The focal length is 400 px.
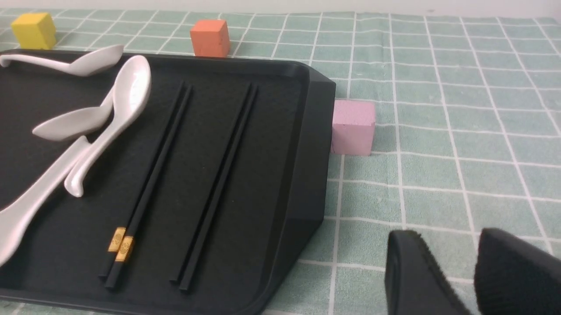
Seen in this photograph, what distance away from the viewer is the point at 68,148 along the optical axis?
35.5 cm

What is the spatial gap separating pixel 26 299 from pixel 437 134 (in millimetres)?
360

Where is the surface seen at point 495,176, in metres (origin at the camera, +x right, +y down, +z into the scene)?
(0.177, 0.010, 0.343)

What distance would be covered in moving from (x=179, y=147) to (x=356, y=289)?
8.28 inches

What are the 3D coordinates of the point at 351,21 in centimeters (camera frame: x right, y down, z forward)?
(9.1, -20.8, 57.9)

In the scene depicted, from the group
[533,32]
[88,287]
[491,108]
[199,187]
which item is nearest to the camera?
[88,287]

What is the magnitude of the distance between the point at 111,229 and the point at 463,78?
400 mm

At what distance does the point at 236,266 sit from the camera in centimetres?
28.3

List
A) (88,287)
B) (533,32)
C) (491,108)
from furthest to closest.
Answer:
(533,32)
(491,108)
(88,287)

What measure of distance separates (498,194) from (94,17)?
59.5cm

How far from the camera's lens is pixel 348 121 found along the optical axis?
1.142 feet

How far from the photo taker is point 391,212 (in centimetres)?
31.6

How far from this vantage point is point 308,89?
0.401m

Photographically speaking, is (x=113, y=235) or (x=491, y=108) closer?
(x=113, y=235)

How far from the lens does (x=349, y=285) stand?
27.0 centimetres

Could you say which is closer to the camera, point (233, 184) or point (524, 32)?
point (233, 184)

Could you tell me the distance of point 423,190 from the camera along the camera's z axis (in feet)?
1.093

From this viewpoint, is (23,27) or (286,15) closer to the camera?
(23,27)

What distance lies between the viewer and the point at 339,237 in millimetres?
299

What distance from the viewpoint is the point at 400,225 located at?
1.007 ft

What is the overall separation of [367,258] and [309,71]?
0.234 m

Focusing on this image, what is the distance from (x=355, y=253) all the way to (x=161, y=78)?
0.314m

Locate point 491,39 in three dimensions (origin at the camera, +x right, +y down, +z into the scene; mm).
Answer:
(269, -166, 529)
